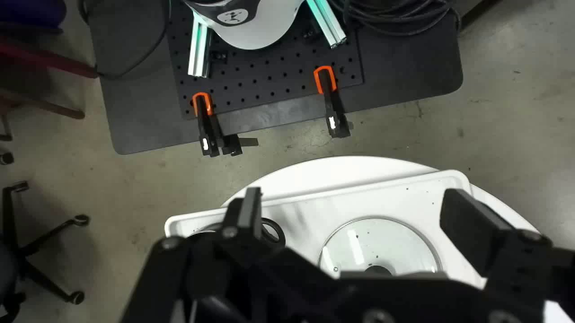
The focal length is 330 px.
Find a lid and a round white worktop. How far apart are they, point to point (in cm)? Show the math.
Lid: pixel (382, 244), depth ≈ 68.3 cm
Round white worktop: pixel (332, 172), depth ≈ 69.2 cm
Offset in the image plane ≈ 18.0 cm
Depth offset = 69.2 - 68.3 = 0.9 cm
Straight-line distance = √(offset in the image plane² + depth offset²) = √(18.0² + 0.9²) = 18.0 cm
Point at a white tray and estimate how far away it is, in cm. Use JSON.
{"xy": [413, 193], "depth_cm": 65.7}
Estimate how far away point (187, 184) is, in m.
1.600
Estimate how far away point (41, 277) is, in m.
1.773
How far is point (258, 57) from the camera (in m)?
0.555
